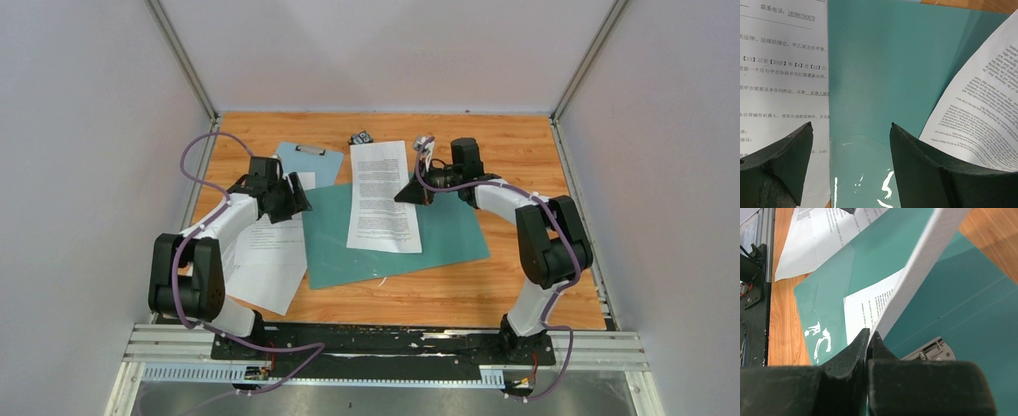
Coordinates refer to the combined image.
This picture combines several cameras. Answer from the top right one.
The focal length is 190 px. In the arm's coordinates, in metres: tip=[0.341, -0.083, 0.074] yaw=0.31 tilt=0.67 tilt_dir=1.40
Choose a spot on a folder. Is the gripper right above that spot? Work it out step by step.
Folder: at (874, 65)
Where the gripper would land: (831, 105)
Gap right in the picture ≈ 0.048 m
Gap up in the picture ≈ 0.042 m
Picture right, in the arm's axes = (cos(yaw), sin(yaw)) = (cos(0.31), sin(0.31)) = (0.952, 0.305)
Picture up, in the arm's axes = (-sin(yaw), cos(yaw)) = (-0.305, 0.952)
Move = gap right · picture right + gap up · picture up = 0.048 · (0.952, 0.305) + 0.042 · (-0.305, 0.952) = (0.033, 0.055) m
Goal = tip + move = (0.341, -0.083) + (0.033, 0.055) = (0.374, -0.028) m
Distance to move = √(0.033² + 0.055²) = 0.064 m
Lined up (within 0.02 m)? 0.064 ≥ 0.02, so no
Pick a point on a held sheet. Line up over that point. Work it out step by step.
Held sheet: at (987, 100)
Where the gripper would land: (831, 105)
Gap right in the picture ≈ 0.211 m
Gap up in the picture ≈ -0.004 m
Picture right, in the arm's axes = (cos(yaw), sin(yaw)) = (cos(0.31), sin(0.31)) = (0.952, 0.305)
Picture up, in the arm's axes = (-sin(yaw), cos(yaw)) = (-0.305, 0.952)
Move = gap right · picture right + gap up · picture up = 0.211 · (0.952, 0.305) + (-0.004) · (-0.305, 0.952) = (0.202, 0.061) m
Goal = tip + move = (0.341, -0.083) + (0.202, 0.061) = (0.543, -0.022) m
Distance to move = √(0.202² + 0.061²) = 0.211 m
Lined up before the move (within 0.02 m)? 0.211 ≥ 0.02, so no
